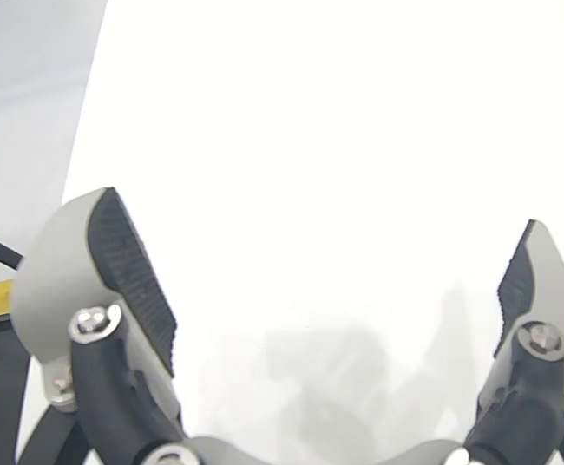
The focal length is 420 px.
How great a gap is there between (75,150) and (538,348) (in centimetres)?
27.5

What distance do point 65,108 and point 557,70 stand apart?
4.933 ft

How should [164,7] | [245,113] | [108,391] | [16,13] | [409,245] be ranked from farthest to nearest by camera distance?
[16,13] > [164,7] > [245,113] > [409,245] > [108,391]

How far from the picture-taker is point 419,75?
24.4 centimetres

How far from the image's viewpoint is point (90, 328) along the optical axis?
3.38 inches

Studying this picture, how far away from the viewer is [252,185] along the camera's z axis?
0.230 m

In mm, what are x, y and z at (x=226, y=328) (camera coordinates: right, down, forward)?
(-25, 43, 194)

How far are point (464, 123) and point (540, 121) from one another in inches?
1.58

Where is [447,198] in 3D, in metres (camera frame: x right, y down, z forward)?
(0.083, -0.017, 0.202)

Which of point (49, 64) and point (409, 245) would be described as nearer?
point (409, 245)

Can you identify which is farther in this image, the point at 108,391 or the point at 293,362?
the point at 293,362

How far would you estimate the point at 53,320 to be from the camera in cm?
8.9

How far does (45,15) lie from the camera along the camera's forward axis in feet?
5.470

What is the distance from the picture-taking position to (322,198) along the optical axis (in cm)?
21.6

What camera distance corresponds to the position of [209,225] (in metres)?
0.223

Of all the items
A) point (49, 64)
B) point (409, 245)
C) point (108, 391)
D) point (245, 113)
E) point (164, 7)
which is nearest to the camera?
point (108, 391)

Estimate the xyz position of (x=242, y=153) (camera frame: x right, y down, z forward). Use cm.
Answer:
(-2.3, -4.6, 24.2)

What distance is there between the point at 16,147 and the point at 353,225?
148.6 centimetres

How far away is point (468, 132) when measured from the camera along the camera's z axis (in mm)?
218

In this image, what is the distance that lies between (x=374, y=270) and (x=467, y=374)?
0.190ft

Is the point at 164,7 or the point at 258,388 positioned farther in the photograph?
the point at 164,7

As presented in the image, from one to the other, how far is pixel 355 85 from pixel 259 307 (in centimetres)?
14.8

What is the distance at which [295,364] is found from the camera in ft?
0.592
